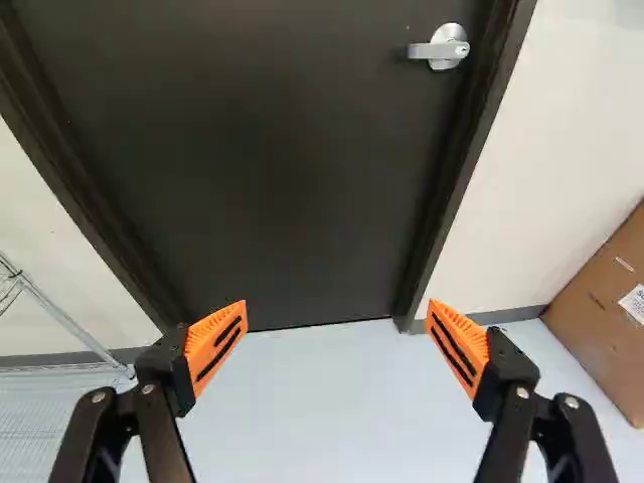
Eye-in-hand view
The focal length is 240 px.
Find which of the point at (x=107, y=431) and the point at (x=155, y=192) lies farther from the camera. Answer in a sentence. Given the point at (x=107, y=431) and the point at (x=155, y=192), the farther one from the lens is the point at (x=155, y=192).
Camera-to-handle @ (x=440, y=47) range? Answer in a sentence. From where the picture was taken, the handle @ (x=440, y=47) is about 457 millimetres away.
Let me know the depth of the point at (x=477, y=64). Answer in a sentence. Seen from the camera, the point at (x=477, y=64) lies at a depth of 512 millimetres.
Next, the distance between the point at (x=155, y=192) and the handle @ (x=440, y=47). Tell me briefly. Straight-line distance, the point at (x=155, y=192) to the handle @ (x=440, y=47): 758 millimetres.
